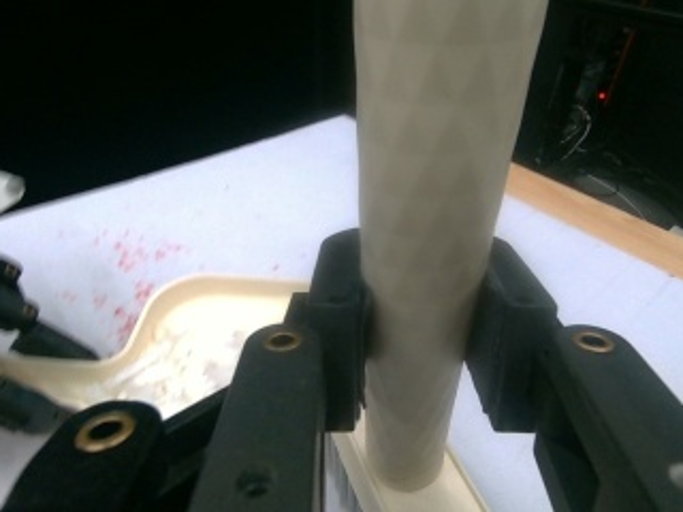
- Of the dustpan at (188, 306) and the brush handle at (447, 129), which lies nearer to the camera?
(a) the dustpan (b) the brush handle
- (b)
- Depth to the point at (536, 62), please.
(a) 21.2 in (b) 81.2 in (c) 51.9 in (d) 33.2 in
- (c)
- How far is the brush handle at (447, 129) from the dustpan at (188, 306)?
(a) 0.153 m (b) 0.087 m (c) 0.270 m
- (c)
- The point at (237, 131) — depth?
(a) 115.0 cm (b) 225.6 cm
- (a)
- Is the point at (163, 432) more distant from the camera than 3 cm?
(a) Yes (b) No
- (a)
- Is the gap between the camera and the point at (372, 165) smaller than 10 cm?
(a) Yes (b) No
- (a)
